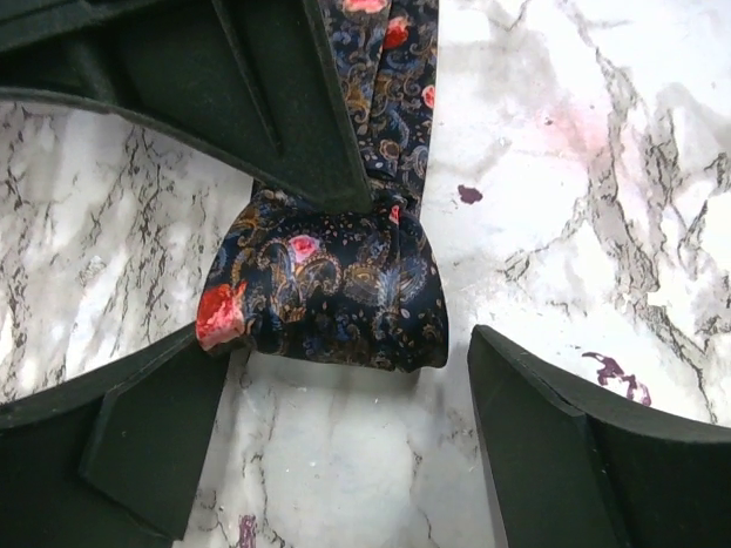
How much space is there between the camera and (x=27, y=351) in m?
0.153

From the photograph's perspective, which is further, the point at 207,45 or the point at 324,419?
the point at 324,419

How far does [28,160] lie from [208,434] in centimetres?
13.6

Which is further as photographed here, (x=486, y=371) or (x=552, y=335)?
(x=552, y=335)

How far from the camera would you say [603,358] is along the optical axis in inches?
6.09

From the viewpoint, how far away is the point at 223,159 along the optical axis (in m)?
0.140

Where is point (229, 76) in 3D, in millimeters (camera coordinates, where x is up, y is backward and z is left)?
(55, -129, 38)

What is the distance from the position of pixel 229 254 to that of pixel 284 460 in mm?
67

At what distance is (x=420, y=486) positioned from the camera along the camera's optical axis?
0.459ft

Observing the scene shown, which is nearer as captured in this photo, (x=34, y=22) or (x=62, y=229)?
(x=34, y=22)

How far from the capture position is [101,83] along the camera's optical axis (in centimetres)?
11.9

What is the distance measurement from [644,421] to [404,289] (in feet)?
0.205

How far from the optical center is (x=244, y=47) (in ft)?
0.403

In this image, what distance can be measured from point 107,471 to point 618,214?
0.180m

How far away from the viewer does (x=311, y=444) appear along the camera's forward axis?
144 mm

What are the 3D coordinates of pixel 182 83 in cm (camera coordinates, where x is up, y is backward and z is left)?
(5.4, -12.9, 5.2)

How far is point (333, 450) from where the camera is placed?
14.3 cm

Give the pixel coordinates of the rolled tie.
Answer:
[327,288]
